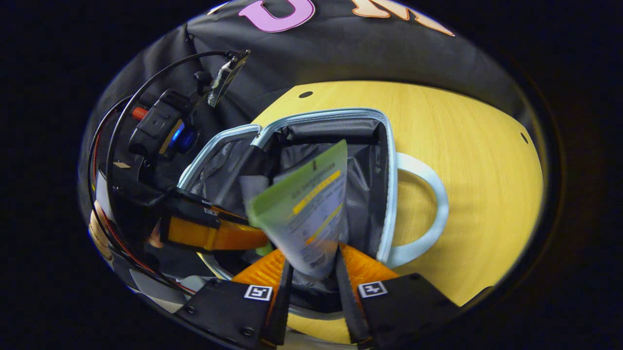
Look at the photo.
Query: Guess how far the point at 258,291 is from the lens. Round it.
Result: 6 cm
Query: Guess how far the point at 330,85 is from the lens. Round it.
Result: 49 cm
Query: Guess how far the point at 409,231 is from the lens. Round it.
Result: 17 cm
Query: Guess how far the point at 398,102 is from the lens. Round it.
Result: 32 cm
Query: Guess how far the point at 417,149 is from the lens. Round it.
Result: 24 cm
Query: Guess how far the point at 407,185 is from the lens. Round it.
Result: 21 cm
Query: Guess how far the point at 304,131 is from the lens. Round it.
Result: 28 cm
